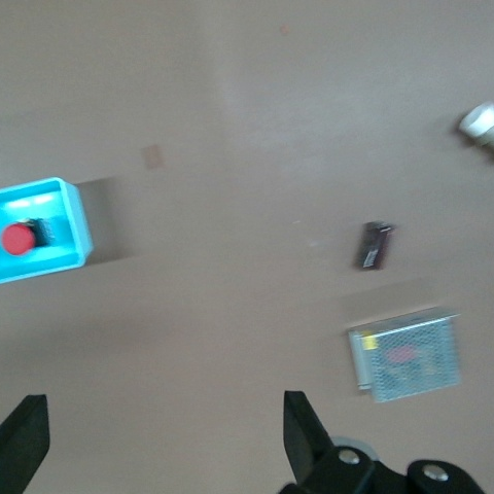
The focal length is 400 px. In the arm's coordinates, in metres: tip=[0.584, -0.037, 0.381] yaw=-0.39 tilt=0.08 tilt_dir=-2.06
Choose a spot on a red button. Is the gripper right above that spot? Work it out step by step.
Red button: pixel (18, 237)
Where the gripper would land: (188, 250)
Offset right in the picture ≈ -0.198 m
Offset up in the picture ≈ 0.032 m
Picture right, in the arm's axes = (cos(yaw), sin(yaw)) = (cos(-0.39), sin(-0.39)) = (0.925, -0.380)
Picture up, in the arm's axes = (-sin(yaw), cos(yaw)) = (0.380, 0.925)
Move = offset right · picture right + offset up · picture up = -0.198 · (0.925, -0.380) + 0.032 · (0.380, 0.925) = (-0.171, 0.105) m
Goal = tip + move = (0.584, -0.037) + (-0.171, 0.105) = (0.413, 0.068) m
Length of the move = √((-0.171)² + 0.105²) = 0.201 m
Lined up (within 0.02 m)? 0.201 ≥ 0.02, so no
